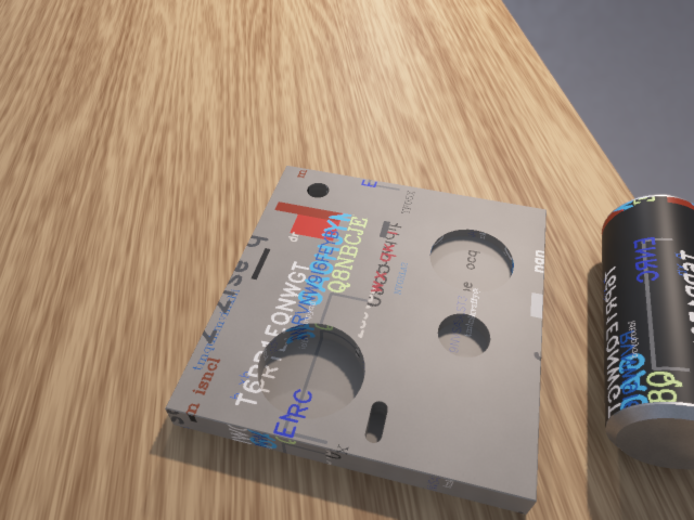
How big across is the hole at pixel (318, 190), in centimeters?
1.4

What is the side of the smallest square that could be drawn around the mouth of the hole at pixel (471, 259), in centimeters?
4.7

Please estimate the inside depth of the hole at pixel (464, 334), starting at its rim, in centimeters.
0.9

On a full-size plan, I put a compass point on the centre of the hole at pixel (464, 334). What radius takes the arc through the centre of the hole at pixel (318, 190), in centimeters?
13.2

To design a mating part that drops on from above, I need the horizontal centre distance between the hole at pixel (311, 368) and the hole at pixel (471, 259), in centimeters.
11.2

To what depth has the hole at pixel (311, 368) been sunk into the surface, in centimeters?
1.3

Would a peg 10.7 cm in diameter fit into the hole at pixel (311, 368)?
nope

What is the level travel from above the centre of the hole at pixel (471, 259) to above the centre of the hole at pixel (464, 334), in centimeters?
5.2

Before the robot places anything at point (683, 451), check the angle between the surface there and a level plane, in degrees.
90

